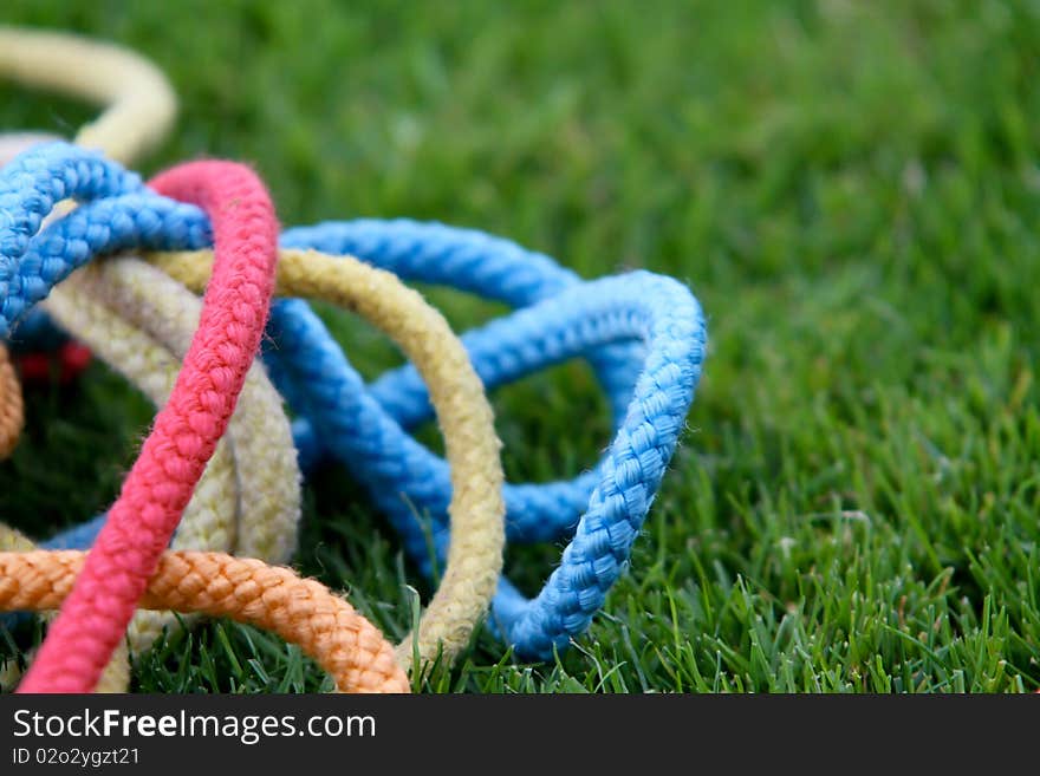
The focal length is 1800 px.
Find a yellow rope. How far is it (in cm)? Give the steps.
Location: (452, 419)
Edge pixels: (317, 253), (494, 589)
Size in pixels = sqrt((494 - 317)**2 + (589 - 253)**2) = 380 px
True size ~ 7.6 cm
Distance from the camera = focal length * true size / size in pixels = 1800 * 7.6 / 380 = 36.0 cm
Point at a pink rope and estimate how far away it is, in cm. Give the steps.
Location: (174, 425)
Edge pixels: (75, 690), (259, 180)
Size in pixels = sqrt((259 - 75)**2 + (690 - 180)**2) = 542 px
True size ~ 9.8 cm
Distance from the camera = focal length * true size / size in pixels = 1800 * 9.8 / 542 = 32.5 cm
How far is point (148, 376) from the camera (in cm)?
36.9
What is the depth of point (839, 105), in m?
0.538
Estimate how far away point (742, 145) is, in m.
0.533
